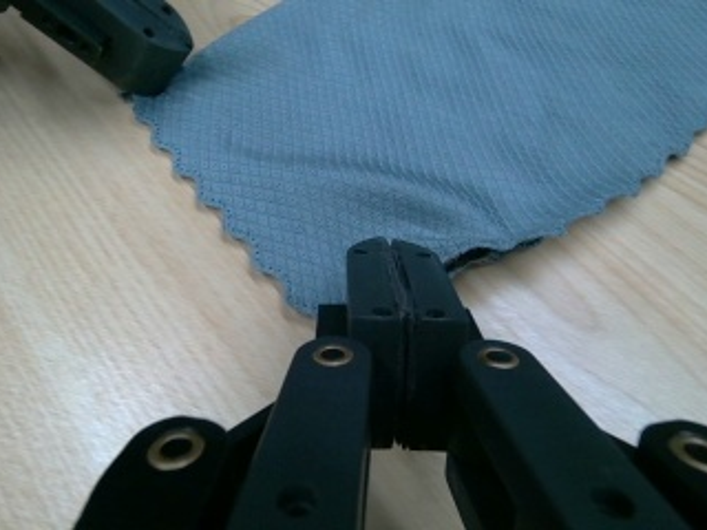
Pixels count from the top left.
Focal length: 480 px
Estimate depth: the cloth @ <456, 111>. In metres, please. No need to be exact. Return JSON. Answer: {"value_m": 0.14}
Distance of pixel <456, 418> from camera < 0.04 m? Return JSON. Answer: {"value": false}
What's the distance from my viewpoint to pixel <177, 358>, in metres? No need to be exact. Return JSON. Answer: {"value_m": 0.11}
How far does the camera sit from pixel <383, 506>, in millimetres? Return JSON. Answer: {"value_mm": 93}
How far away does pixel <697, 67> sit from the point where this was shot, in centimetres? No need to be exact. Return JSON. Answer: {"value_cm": 15}
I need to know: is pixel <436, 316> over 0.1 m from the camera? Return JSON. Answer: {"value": false}
